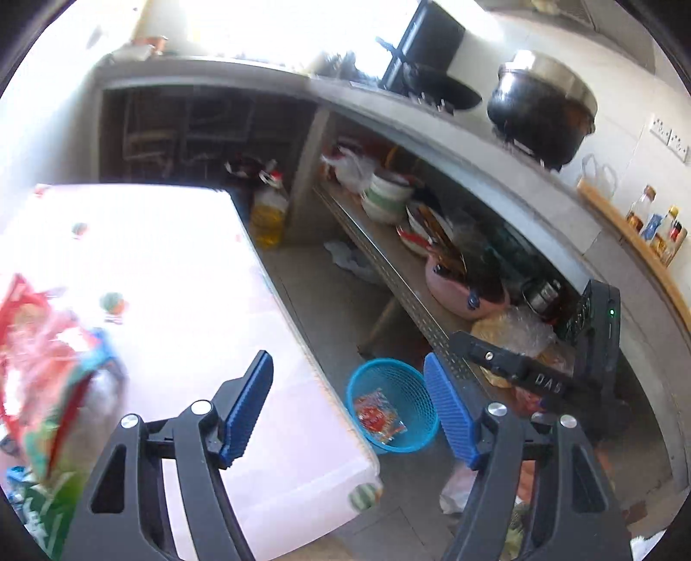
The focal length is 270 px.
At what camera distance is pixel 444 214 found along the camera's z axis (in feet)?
3.229

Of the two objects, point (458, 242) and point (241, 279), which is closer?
point (241, 279)

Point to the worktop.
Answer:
[432,121]

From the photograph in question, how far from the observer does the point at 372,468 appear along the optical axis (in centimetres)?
20.5

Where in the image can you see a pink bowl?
[461,294]

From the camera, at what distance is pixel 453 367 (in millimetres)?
548

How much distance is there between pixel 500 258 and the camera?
71.2 centimetres

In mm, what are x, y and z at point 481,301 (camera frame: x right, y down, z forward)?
(313, 27, 554)

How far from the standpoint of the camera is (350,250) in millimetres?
1266

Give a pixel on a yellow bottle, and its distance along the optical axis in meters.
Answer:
(268, 211), 1.039 meters

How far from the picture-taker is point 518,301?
2.300ft

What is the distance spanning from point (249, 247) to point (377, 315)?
0.763 meters

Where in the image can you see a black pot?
[541, 108]

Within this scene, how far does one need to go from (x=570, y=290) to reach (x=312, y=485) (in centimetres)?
85.2

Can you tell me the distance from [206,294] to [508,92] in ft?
2.333

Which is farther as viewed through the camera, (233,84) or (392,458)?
(233,84)

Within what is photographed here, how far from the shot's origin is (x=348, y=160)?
0.886 meters

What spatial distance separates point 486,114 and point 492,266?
0.677 metres

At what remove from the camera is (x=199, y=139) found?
1062 millimetres

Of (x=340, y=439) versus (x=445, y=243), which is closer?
(x=340, y=439)

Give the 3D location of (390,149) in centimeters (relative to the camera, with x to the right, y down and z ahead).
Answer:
(19.4, -61.0, 102.0)
